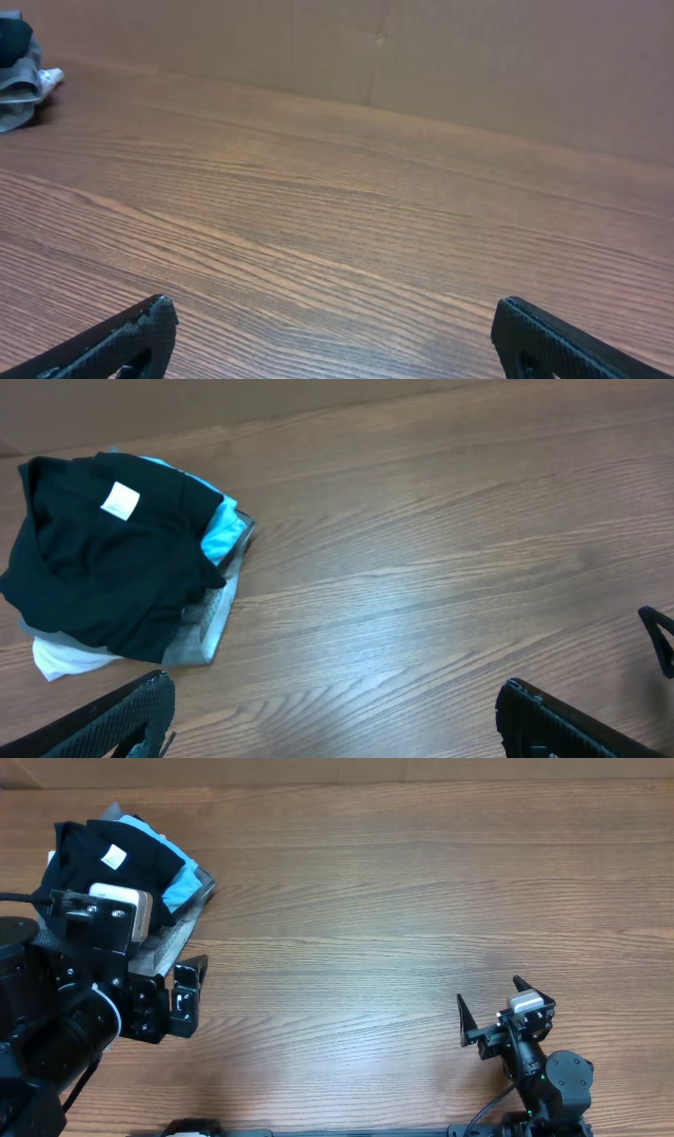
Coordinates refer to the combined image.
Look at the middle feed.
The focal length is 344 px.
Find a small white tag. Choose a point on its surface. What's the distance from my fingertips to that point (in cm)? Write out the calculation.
Where the fingertips would meet: pixel (335, 690), depth ≈ 9.5 cm
Small white tag: pixel (119, 501), depth ≈ 35.4 cm
Forward = object depth - fingertip depth = 35.4 - 9.5 = 25.9 cm
Right of the fingertips ≈ -22.8 cm
Down from the fingertips ≈ -10.5 cm
Straight-line distance = √(forward² + right² + down²) = √(25.9² + (-22.8)² + (-10.5)²) = 36.1 cm
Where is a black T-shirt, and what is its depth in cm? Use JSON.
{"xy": [105, 557], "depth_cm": 36.0}
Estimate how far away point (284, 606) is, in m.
0.545
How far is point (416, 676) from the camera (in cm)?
51.1
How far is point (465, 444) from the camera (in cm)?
68.1
